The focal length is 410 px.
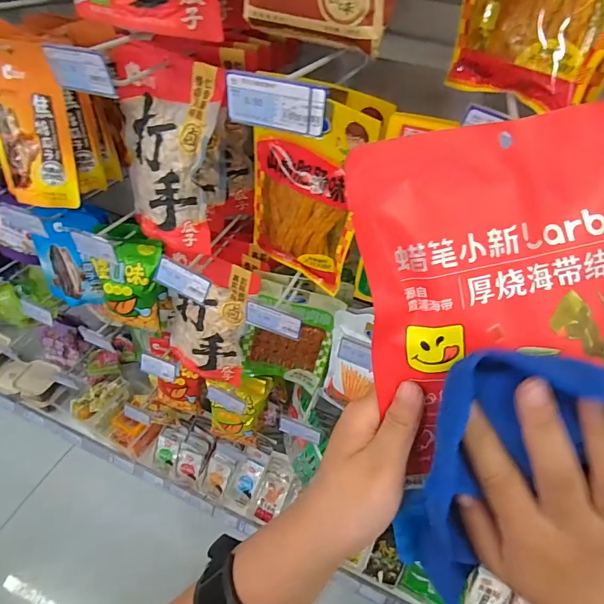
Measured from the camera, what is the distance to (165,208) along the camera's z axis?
59.6 centimetres

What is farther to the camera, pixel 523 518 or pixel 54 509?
pixel 54 509

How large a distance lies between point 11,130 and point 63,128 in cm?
7.1

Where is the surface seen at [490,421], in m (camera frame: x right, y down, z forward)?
(0.092, 0.059, 0.201)

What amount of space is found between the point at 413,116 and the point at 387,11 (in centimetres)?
10.3

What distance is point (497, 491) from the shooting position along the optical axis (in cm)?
20.5

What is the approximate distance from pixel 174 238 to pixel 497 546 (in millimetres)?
536

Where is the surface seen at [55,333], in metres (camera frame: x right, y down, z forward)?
(-0.819, 0.105, 1.360)

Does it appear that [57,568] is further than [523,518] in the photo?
Yes

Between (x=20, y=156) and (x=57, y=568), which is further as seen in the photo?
(x=57, y=568)

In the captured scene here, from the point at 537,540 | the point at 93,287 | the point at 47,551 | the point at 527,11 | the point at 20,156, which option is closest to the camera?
the point at 537,540

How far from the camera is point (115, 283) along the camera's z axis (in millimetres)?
707

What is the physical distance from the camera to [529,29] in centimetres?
36.7

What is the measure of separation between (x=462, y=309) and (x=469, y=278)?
16mm

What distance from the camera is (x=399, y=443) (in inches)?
8.67

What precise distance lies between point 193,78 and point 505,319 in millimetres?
485

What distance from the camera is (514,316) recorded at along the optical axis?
8.12 inches

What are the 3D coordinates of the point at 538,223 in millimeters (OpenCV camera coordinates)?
(119, -39, 206)

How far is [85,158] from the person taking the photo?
2.006 feet

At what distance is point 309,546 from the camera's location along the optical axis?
226mm

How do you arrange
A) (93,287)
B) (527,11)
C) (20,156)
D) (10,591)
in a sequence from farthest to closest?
(10,591), (93,287), (20,156), (527,11)

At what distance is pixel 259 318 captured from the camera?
0.56 meters

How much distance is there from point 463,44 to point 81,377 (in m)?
1.39
